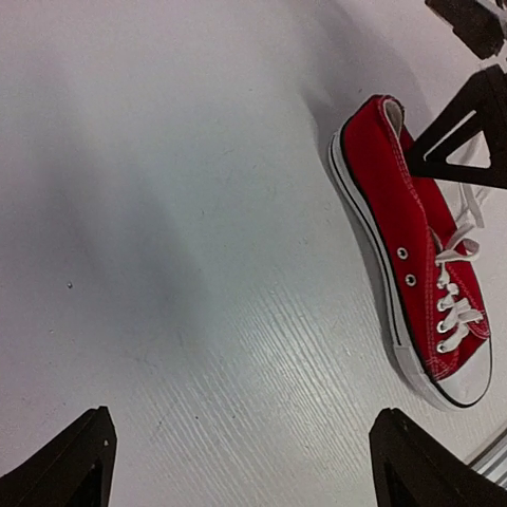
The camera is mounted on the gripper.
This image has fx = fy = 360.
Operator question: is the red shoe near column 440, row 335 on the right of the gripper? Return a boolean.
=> True
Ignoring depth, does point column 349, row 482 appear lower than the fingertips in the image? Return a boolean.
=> True
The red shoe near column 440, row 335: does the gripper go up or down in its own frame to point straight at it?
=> Down
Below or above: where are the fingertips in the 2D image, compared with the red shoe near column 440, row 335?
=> Below
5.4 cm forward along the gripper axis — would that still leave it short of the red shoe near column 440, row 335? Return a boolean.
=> True
